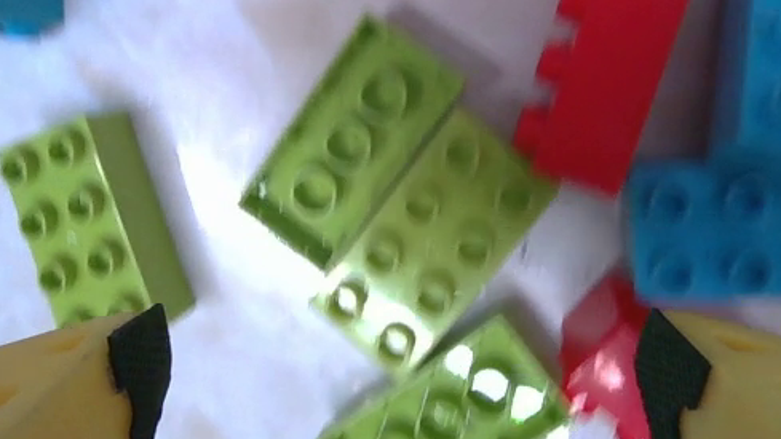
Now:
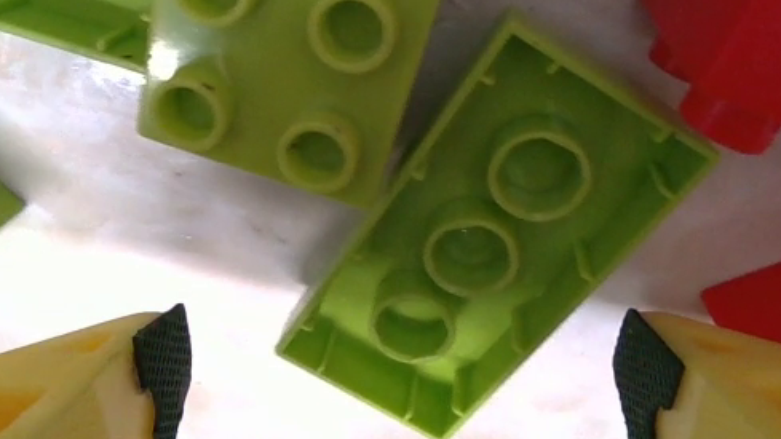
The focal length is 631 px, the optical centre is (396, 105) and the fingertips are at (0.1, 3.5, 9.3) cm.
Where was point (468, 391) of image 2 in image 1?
out of view
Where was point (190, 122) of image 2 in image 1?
[337, 310]
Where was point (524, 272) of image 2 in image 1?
out of view
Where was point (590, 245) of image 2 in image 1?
out of view
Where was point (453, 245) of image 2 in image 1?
[431, 419]
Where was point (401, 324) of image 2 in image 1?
out of view
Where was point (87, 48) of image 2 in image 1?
[300, 248]
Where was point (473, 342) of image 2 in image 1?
out of view
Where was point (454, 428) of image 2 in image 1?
out of view
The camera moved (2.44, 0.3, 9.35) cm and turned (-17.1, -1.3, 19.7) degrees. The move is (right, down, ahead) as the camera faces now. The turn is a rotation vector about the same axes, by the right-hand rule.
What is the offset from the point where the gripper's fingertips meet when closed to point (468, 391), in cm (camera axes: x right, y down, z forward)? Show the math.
Match in image 1: out of view, so can't triangulate
Estimated depth ≈ 10.1 cm
Right of the camera = (x − centre x) × depth / focal length = (468 − 396) × 10.1 / 631 = 1.2 cm
Down from the camera = (y − centre y) × depth / focal length = (391 − 105) × 10.1 / 631 = 4.6 cm
From the fingertips = (right, down, depth) − fingertips = (1.2, 4.6, 10.1) − (0.1, 3.5, 9.3) = (1.1, 1.1, 0.8) cm
Between the fingers? maybe
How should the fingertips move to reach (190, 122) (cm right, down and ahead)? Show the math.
Match in image 1: (337, 310)
Lens distortion: small
Corrected for the turn = (337, 310) rotated by (17.1, 1.3, -19.7) degrees = (391, 123)
Disparity in x = 391 − 190 = 201 px
Pixels from centre = 391 − 396 = -5 px
Depth = (focal length × move right − pixels from centre × move ahead) / disparity = (631 × 2.44 − (-5) × 9.35) / 201 = (1539.64 − (-46.75)) / 201 = 1586.39 / 201 = 7.9 cm
Right of the camera = (x − centre x) × depth / focal length = (190 − 396) × 7.9 / 631 = -2.6 cm
Down from the camera = (y − centre y) × depth / focal length = (122 − 105) × 7.9 / 631 = 0.2 cm
From the fingertips = (right, down, depth) − fingertips = (-2.6, 0.2, 7.9) − (0.1, 3.5, 9.3) = (-2.7, -3.3, -1.4) cm
Between the fingers? no
